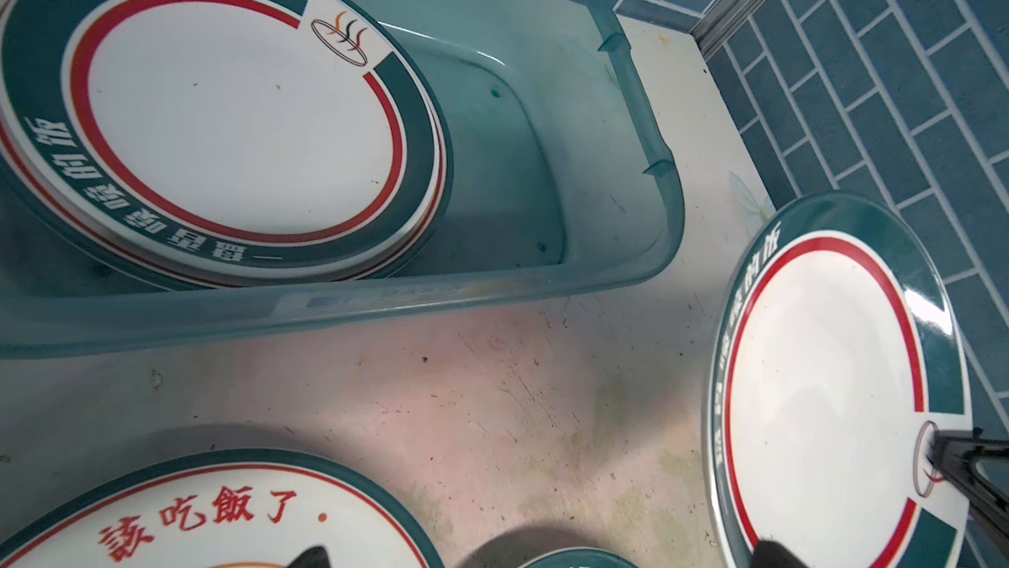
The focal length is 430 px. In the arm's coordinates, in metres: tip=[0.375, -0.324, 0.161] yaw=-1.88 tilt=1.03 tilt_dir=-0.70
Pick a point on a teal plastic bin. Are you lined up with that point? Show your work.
Teal plastic bin: at (566, 211)
Where the gripper would land, going straight down: (390, 539)
Gap right in the image ≈ 0.109 m
Gap up in the image ≈ 0.214 m
Image right, in the arm's axes = (cos(yaw), sin(yaw)) = (cos(-1.88), sin(-1.88)) = (-0.304, -0.953)
Image up, in the arm's axes = (-sin(yaw), cos(yaw)) = (0.953, -0.304)
Move = gap right × image right + gap up × image up = 0.109 × (-0.304, -0.953) + 0.214 × (0.953, -0.304) = (0.171, -0.169) m
Target = tip + move = (0.375, -0.324) + (0.171, -0.169) = (0.546, -0.493) m
Length of the move = √(0.171² + (-0.169)²) = 0.240 m
Lined up (within 0.02 m)? 0.240 ≥ 0.02, so no
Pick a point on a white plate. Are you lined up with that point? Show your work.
White plate: at (216, 179)
Where the gripper would land, going straight down: (390, 539)
Gap right in the image ≈ -0.103 m
Gap up in the image ≈ 0.146 m
Image right, in the arm's axes = (cos(yaw), sin(yaw)) = (cos(-1.88), sin(-1.88)) = (-0.304, -0.953)
Image up, in the arm's axes = (-sin(yaw), cos(yaw)) = (0.953, -0.304)
Move = gap right × image right + gap up × image up = -0.103 × (-0.304, -0.953) + 0.146 × (0.953, -0.304) = (0.170, 0.054) m
Target = tip + move = (0.375, -0.324) + (0.170, 0.054) = (0.545, -0.270) m
Length of the move = √(0.170² + 0.054²) = 0.178 m
Lined up (within 0.02 m)? 0.178 ≥ 0.02, so no
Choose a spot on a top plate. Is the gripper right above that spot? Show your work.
Top plate: at (838, 370)
Where the gripper would land, going straight down: (390, 539)
Gap right in the image ≈ 0.155 m
Gap up in the image ≈ 0.062 m
Image right, in the arm's axes = (cos(yaw), sin(yaw)) = (cos(-1.88), sin(-1.88)) = (-0.304, -0.953)
Image up, in the arm's axes = (-sin(yaw), cos(yaw)) = (0.953, -0.304)
Move = gap right × image right + gap up × image up = 0.155 × (-0.304, -0.953) + 0.062 × (0.953, -0.304) = (0.012, -0.167) m
Target = tip + move = (0.375, -0.324) + (0.012, -0.167) = (0.387, -0.491) m
Length of the move = √(0.012² + (-0.167)²) = 0.167 m
Lined up (within 0.02 m)? 0.167 ≥ 0.02, so no
